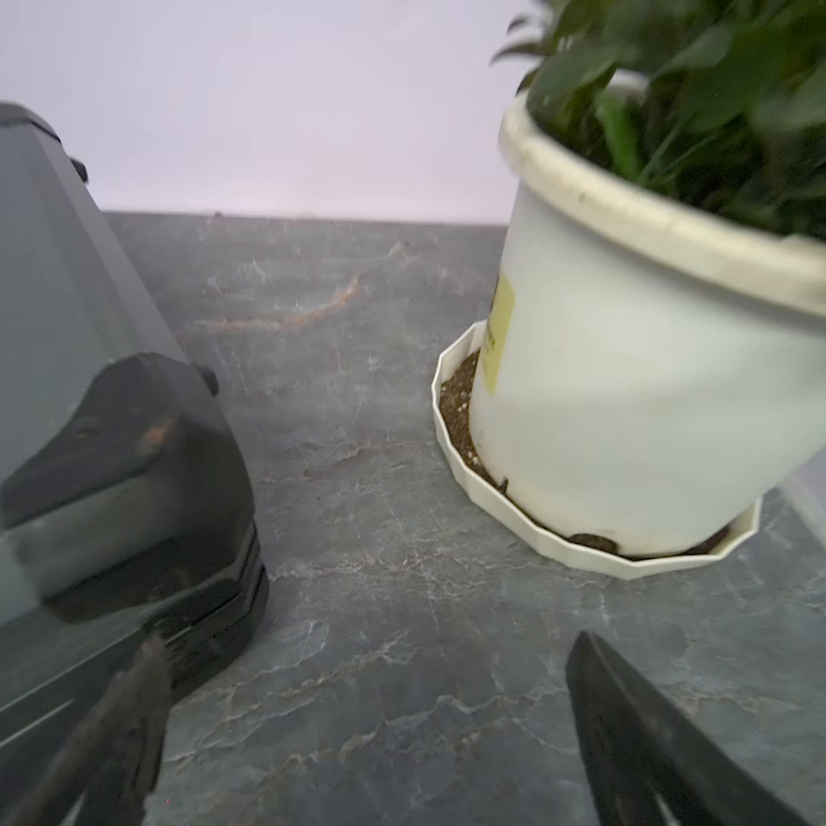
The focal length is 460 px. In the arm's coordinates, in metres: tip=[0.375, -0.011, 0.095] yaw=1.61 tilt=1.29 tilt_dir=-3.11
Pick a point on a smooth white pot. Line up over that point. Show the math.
Smooth white pot: pixel (632, 372)
Where the gripper would land: (359, 770)
Gap right in the image: about 0.083 m
Gap up in the image: about 0.080 m
Image right, in the arm's axes = (cos(yaw), sin(yaw)) = (cos(1.61), sin(1.61)) = (-0.039, 0.999)
Image up, in the arm's axes = (-sin(yaw), cos(yaw)) = (-0.999, -0.039)
Move = gap right * image right + gap up * image up = 0.083 * (-0.039, 0.999) + 0.080 * (-0.999, -0.039) = (-0.083, 0.080) m
Goal = tip + move = (0.375, -0.011) + (-0.083, 0.080) = (0.292, 0.069) m
Length of the move = sqrt((-0.083)^2 + 0.080^2) = 0.115 m
Lined up to begin with (within 0.02 m)? 0.115 >= 0.02, so no
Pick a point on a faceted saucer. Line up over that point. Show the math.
Faceted saucer: pixel (595, 558)
Where the gripper would land: (359, 770)
Gap right in the image: about 0.097 m
Gap up in the image: about 0.066 m
Image right, in the arm's axes = (cos(yaw), sin(yaw)) = (cos(1.61), sin(1.61)) = (-0.039, 0.999)
Image up, in the arm's axes = (-sin(yaw), cos(yaw)) = (-0.999, -0.039)
Move = gap right * image right + gap up * image up = 0.097 * (-0.039, 0.999) + 0.066 * (-0.999, -0.039) = (-0.070, 0.094) m
Goal = tip + move = (0.375, -0.011) + (-0.070, 0.094) = (0.305, 0.083) m
Length of the move = sqrt((-0.070)^2 + 0.094^2) = 0.117 m
Lined up to begin with (within 0.02 m)? 0.117 >= 0.02, so no
